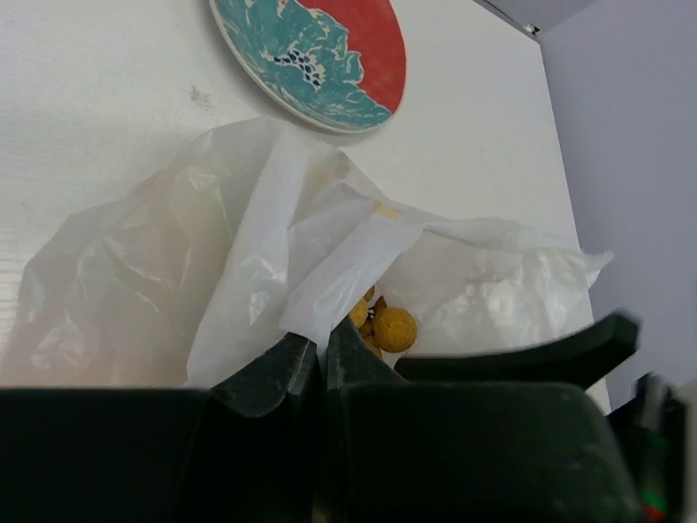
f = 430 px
What's the depth of the spot at pixel (x=194, y=208) in this frame? I need it in metres. Return JSON.
Answer:
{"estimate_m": 0.263}
Estimate how far from the lens the spot at pixel (x=290, y=120) is. I need it in metres. Return JSON.
Answer:
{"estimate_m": 0.354}
Find the depth of the spot at pixel (x=150, y=286). I need it in metres. Return JSON.
Answer:
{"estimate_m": 0.251}
If you measured from the camera, would the spot at pixel (x=499, y=68) or the spot at pixel (x=36, y=88) be closer? Return JSON.
Answer:
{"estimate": "spot at pixel (x=36, y=88)"}
